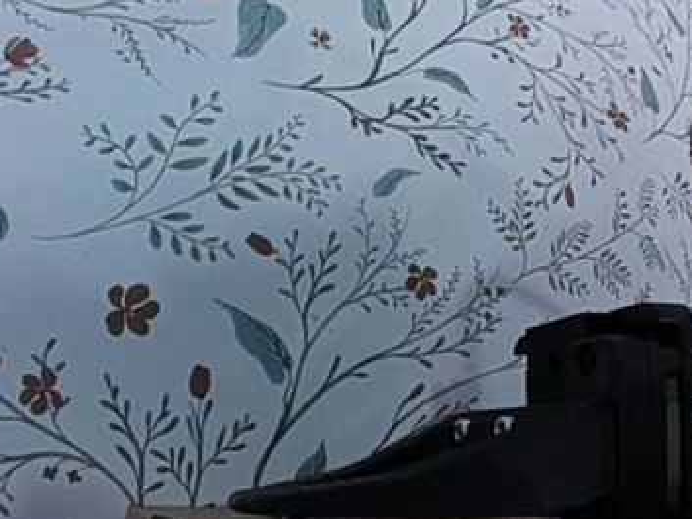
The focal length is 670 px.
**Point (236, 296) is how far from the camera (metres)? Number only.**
0.205

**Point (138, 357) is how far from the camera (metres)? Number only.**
0.184

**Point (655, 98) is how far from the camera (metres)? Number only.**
0.371

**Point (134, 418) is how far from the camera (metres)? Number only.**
0.179

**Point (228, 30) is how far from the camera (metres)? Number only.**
0.235

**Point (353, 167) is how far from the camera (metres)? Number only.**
0.242

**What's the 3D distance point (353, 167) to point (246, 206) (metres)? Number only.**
0.047

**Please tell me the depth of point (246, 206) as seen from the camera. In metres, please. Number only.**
0.216

